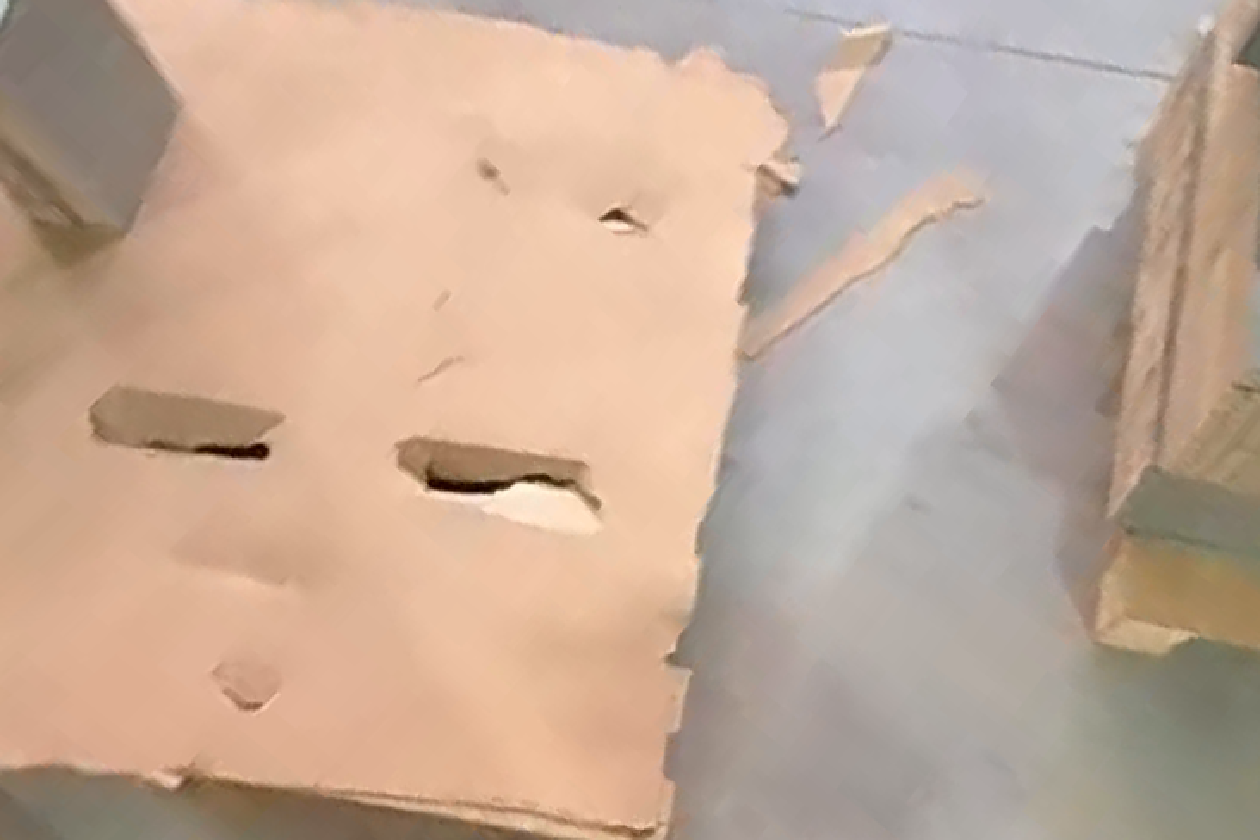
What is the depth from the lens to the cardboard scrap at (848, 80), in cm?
165.1
